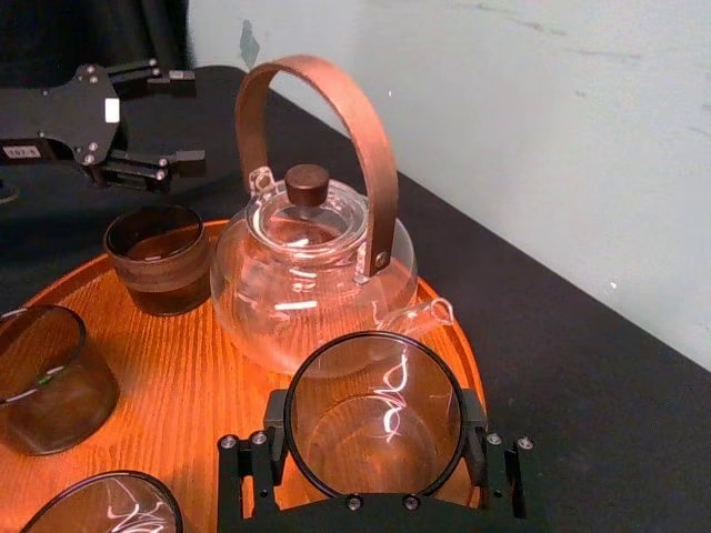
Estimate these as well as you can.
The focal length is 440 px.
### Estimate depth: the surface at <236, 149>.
21 inches

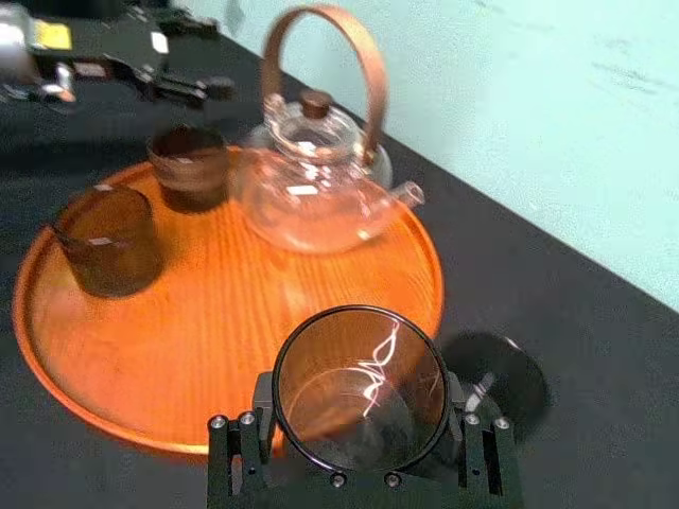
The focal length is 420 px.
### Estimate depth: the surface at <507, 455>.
6 inches

